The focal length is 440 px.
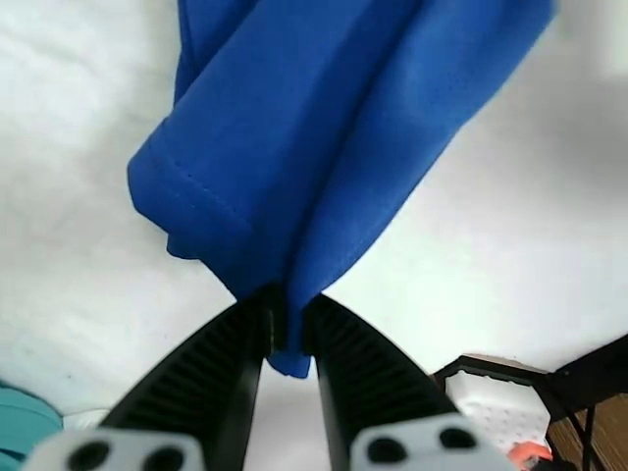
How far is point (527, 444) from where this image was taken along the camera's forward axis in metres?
0.24

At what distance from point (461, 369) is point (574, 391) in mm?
73

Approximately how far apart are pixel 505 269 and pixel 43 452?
0.588ft

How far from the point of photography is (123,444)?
0.07m

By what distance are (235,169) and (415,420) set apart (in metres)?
0.09

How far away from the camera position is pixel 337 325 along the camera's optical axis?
0.383 ft

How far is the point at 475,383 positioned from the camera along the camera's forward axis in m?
0.23

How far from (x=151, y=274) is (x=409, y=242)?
4.21 inches

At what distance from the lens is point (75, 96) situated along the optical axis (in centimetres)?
14.3

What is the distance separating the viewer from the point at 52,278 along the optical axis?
179 millimetres

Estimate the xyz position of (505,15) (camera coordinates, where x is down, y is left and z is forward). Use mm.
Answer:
(-63, -55, 127)

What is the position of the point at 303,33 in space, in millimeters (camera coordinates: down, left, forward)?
(-57, 3, 126)

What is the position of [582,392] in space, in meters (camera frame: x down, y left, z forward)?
(0.088, -0.150, 0.247)

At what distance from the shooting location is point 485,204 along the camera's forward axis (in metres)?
0.18

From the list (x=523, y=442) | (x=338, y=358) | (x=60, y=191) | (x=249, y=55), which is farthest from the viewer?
(x=523, y=442)

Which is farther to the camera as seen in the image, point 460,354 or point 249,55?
point 460,354

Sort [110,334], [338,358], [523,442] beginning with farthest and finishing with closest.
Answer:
[523,442] → [110,334] → [338,358]

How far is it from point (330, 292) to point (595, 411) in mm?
183

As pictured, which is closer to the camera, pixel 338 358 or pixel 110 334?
pixel 338 358

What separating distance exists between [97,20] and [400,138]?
97 millimetres

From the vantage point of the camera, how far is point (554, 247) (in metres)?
0.19

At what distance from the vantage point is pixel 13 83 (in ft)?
0.46

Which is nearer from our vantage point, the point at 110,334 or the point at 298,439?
the point at 110,334
